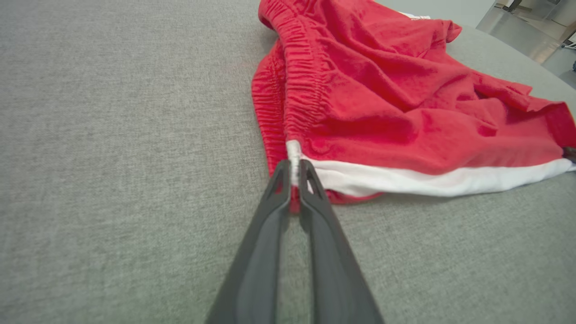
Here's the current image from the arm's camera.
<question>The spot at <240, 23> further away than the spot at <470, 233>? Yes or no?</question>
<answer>Yes</answer>
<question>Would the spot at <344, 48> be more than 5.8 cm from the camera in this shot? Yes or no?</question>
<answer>Yes</answer>
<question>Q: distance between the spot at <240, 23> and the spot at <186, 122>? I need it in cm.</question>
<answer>14.3 cm</answer>
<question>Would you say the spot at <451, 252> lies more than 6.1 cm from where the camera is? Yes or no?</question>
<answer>Yes</answer>
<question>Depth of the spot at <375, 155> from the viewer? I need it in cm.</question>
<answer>12.4 cm</answer>
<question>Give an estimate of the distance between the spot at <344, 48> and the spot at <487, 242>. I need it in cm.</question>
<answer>14.3 cm</answer>
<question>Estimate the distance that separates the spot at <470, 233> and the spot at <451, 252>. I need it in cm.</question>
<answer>2.1 cm</answer>
